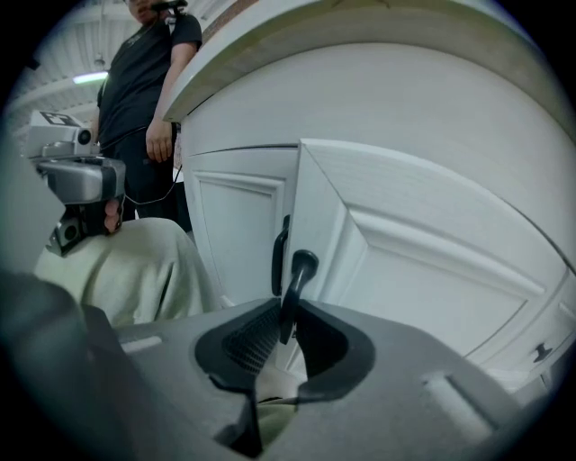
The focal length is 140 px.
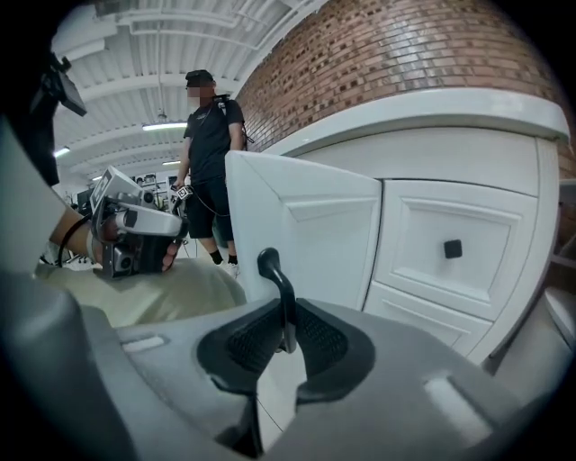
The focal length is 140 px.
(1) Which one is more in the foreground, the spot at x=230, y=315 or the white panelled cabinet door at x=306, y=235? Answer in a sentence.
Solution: The spot at x=230, y=315 sits closer.
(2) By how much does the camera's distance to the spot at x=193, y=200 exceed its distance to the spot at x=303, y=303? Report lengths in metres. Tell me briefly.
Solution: Something like 0.756m.
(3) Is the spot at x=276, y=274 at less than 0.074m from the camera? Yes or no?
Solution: no
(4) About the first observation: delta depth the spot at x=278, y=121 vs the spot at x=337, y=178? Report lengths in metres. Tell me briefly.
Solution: About 0.023m further away.
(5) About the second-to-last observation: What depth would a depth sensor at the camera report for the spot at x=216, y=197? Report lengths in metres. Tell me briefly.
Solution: Roughly 0.208m from the viewpoint.
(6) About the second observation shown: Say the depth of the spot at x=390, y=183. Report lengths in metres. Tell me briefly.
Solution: 0.216m from the camera.
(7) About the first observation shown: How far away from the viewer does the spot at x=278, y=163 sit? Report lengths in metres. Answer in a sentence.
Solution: I'd estimate 0.117m.
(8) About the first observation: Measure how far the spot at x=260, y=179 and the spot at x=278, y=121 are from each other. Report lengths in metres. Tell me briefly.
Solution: About 0.059m.
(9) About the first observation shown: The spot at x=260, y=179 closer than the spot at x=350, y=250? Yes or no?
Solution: no
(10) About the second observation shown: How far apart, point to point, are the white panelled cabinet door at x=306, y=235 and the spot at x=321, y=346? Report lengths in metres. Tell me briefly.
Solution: 0.092m or so.
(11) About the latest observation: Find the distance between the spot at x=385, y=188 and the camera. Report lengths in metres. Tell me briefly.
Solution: Approximately 0.225m.
